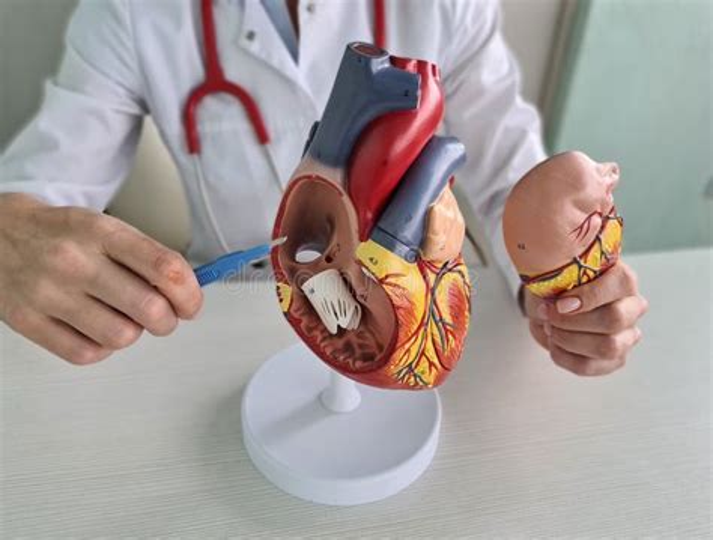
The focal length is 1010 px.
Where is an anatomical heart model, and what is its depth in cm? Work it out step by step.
Pixel: (378, 227)
Edges: (375, 47), (378, 384)
Size in the image = √((378 − 375)² + (384 − 47)²) = 337 px
Actual size ≈ 18.3 cm
Distance from the camera = focal length × actual size ÷ size in the image = 1010 × 18.3 ÷ 337 = 54.8 cm
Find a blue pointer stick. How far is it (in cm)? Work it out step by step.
Pixel: (233, 262)
Edges: (197, 279), (286, 238)
Size in the image = √((286 − 197)² + (279 − 238)²) = 98 px
Actual size ≈ 5.6 cm
Distance from the camera = focal length × actual size ÷ size in the image = 1010 × 5.6 ÷ 98 = 57.7 cm
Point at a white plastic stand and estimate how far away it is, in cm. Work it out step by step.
Pixel: (336, 430)
Edges: (242, 408), (432, 456)
Size in the image = √((432 − 242)² + (456 − 408)²) = 196 px
Actual size ≈ 12.3 cm
Distance from the camera = focal length × actual size ÷ size in the image = 1010 × 12.3 ÷ 196 = 63.4 cm
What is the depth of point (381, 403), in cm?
66.2
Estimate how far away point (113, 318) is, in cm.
59.2
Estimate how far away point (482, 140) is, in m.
0.840
